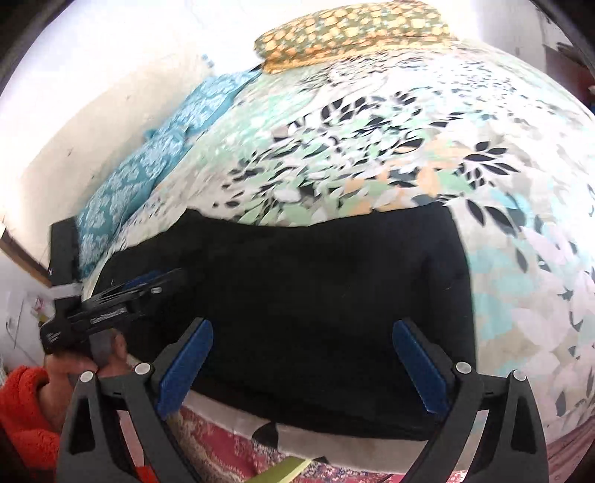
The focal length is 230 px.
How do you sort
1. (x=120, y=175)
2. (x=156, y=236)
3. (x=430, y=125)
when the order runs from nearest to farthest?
(x=430, y=125), (x=156, y=236), (x=120, y=175)

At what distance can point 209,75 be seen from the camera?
46.06 inches

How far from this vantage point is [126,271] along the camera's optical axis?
30.9 centimetres

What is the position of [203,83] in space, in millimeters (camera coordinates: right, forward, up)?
(-630, 1076, 1104)

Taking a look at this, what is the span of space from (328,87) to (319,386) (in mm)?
669

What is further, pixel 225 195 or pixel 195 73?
pixel 195 73

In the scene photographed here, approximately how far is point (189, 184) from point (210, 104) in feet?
2.058

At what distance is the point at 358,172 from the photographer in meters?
0.274

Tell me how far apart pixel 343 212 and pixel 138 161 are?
810mm

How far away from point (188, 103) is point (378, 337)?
1243 millimetres

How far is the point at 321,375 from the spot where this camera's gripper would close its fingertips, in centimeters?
6.3

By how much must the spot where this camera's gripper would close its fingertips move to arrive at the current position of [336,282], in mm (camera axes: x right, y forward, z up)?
(30, 62, 12)

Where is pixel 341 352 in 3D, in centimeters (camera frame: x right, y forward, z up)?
(3.1, 15.9, -7.5)

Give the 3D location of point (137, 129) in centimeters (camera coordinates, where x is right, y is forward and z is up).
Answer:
(-78.6, 76.6, 59.9)

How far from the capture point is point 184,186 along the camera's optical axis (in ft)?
1.614

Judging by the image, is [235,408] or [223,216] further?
[223,216]

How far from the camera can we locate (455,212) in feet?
0.609

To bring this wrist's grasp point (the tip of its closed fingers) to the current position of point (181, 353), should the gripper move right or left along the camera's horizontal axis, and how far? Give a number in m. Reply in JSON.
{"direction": "left", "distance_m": 0.049}

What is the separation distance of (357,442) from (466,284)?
146 millimetres

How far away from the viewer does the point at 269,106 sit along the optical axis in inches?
23.42

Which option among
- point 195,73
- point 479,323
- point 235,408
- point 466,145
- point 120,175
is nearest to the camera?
point 479,323

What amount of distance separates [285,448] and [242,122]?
29.11 inches

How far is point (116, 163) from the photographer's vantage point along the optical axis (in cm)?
69.9

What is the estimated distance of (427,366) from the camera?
71 mm

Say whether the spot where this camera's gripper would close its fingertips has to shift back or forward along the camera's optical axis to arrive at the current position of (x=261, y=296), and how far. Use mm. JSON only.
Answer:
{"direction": "forward", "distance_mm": 82}

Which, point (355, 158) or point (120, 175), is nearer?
point (355, 158)

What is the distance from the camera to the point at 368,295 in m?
0.174
